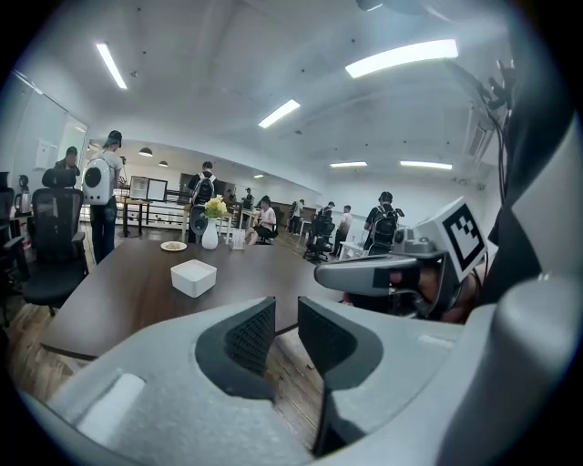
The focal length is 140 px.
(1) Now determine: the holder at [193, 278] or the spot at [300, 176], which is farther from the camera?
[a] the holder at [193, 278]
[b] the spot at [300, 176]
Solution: b
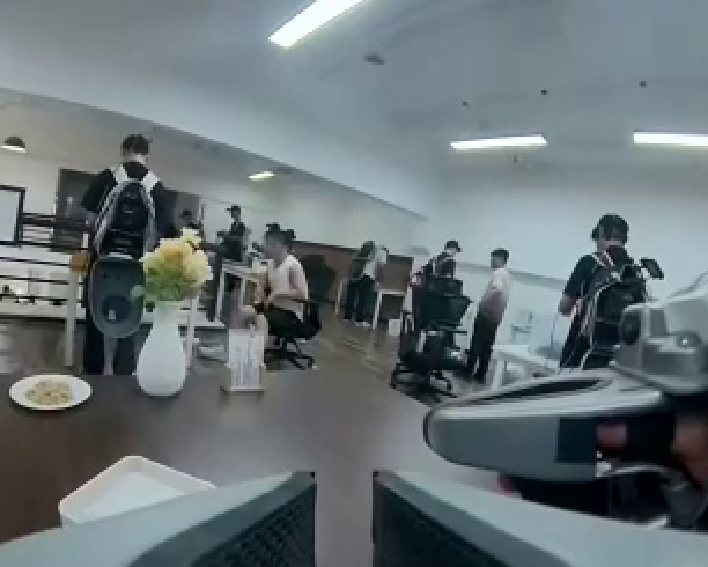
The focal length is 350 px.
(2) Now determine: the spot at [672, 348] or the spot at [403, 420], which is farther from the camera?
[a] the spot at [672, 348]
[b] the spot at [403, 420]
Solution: b
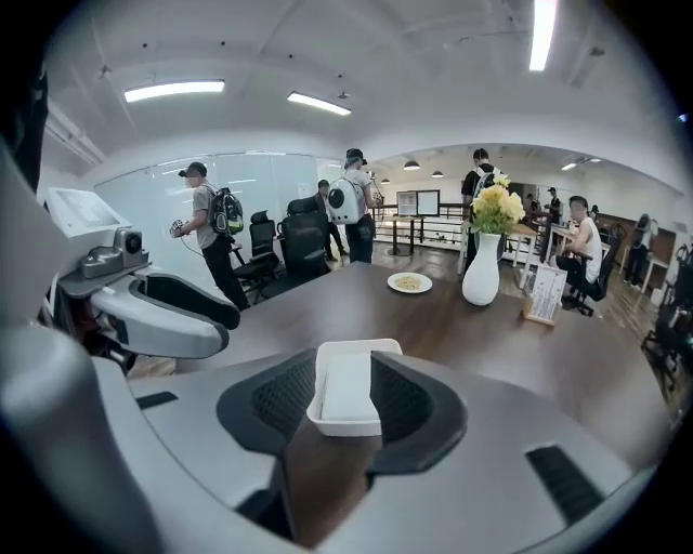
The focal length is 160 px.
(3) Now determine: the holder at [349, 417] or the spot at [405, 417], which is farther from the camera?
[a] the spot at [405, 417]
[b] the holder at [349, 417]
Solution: b
